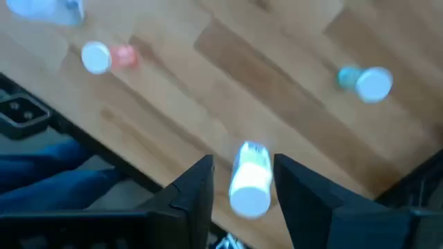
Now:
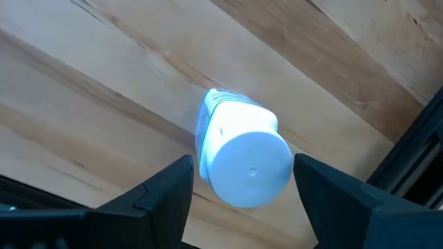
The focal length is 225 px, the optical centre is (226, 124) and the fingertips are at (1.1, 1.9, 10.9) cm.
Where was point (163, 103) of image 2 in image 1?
[218, 145]
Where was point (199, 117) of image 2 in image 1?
[236, 156]
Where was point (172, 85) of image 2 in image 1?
[223, 137]
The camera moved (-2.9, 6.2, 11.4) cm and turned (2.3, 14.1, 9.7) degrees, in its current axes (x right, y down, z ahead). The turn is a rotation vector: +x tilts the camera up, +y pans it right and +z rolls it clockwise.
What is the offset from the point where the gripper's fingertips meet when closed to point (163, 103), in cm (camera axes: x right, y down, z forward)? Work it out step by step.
Match in image 1: (218, 145)
Lens distortion: small
With the camera's turn undone = (218, 145) rotated by (-2.3, -14.1, -9.7) degrees = (166, 161)
Disparity in y = 161 - 103 = 58 px
Pixels from centre = 161 - 124 = 37 px
Depth = (focal length × move down - pixels from centre × move ahead) / disparity = (225 × 6.2 - 37 × 11.4) / 58 = (1395 - 421.8) / 58 = 973.2 / 58 = 16.8 cm
Right of the camera = (x - centre x) × depth / focal length = (163 - 226) × 16.8 / 225 = -4.7 cm
Down from the camera = (y - centre y) × depth / focal length = (103 - 124) × 16.8 / 225 = -1.6 cm
Offset = (right, down, depth) - fingertips = (-4.7, -1.6, 16.8) - (1.1, 1.9, 10.9) = (-5.8, -3.5, 5.9) cm
Between the fingers? no
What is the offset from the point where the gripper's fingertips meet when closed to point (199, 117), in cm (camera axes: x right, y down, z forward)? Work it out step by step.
Match in image 1: (236, 156)
Lens distortion: small
With the camera's turn undone = (236, 156) rotated by (-2.3, -14.1, -9.7) degrees = (186, 168)
Disparity in y = 168 - 117 = 51 px
Pixels from centre = 168 - 124 = 44 px
Depth = (focal length × move down - pixels from centre × move ahead) / disparity = (225 × 6.2 - 44 × 11.4) / 51 = (1395 - 501.6) / 51 = 893.4 / 51 = 17.5 cm
Right of the camera = (x - centre x) × depth / focal length = (199 - 226) × 17.5 / 225 = -2.1 cm
Down from the camera = (y - centre y) × depth / focal length = (117 - 124) × 17.5 / 225 = -0.5 cm
Offset = (right, down, depth) - fingertips = (-2.1, -0.5, 17.5) - (1.1, 1.9, 10.9) = (-3.2, -2.4, 6.6) cm
Between the fingers? no
